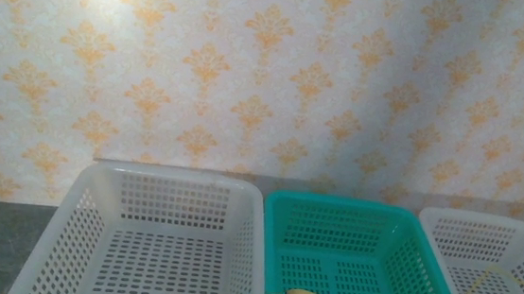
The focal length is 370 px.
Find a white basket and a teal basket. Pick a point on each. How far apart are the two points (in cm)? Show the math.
White basket: pixel (148, 250), depth ~ 56.7 cm
Teal basket: pixel (360, 253), depth ~ 66.3 cm
Offset across the image ~ 34.5 cm
Depth offset = 66.3 - 56.7 = 9.6 cm
Straight-line distance = sqrt(offset across the image**2 + depth offset**2) = sqrt(34.5**2 + 9.6**2) = 35.8 cm
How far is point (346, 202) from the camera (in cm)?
61.4
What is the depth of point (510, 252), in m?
0.709
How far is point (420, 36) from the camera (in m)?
0.491
